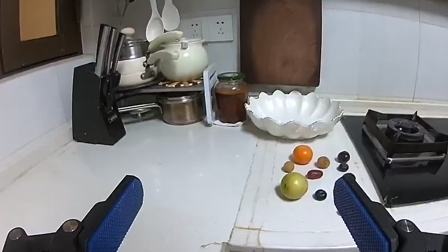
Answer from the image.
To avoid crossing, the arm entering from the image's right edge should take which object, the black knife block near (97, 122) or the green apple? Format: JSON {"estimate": "the green apple"}
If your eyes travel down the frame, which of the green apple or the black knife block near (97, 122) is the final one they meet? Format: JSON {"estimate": "the green apple"}
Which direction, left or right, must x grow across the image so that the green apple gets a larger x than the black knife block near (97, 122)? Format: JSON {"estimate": "right"}
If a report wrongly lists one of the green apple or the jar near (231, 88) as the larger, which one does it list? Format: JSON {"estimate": "the green apple"}
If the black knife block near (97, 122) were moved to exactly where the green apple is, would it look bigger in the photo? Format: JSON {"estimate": "yes"}
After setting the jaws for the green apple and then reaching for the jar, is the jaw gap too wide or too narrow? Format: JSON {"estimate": "too narrow"}
